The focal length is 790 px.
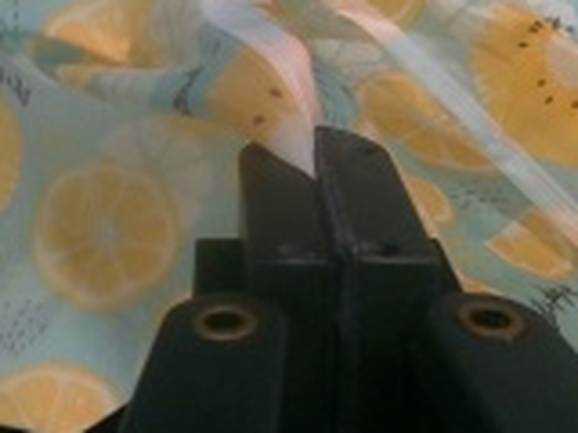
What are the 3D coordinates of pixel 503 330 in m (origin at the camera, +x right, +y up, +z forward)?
(0.020, -0.010, 0.074)

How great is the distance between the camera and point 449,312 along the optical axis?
0.08 metres

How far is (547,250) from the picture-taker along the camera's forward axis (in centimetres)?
23.9

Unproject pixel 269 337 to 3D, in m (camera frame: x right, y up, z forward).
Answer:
(-0.002, -0.011, 0.072)

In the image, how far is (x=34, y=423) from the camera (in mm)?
227

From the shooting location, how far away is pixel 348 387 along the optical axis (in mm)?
84

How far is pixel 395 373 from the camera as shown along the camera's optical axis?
0.08 meters

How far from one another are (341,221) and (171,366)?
0.097 ft

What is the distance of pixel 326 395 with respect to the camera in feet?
0.28

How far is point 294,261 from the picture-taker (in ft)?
0.27

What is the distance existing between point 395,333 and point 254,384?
0.02m

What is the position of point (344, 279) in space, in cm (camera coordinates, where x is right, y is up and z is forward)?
(0.6, -0.6, 8.3)

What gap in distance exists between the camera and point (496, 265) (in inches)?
9.27

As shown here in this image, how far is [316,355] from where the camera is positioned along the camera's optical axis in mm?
85

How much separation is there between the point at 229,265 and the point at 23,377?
0.17 meters
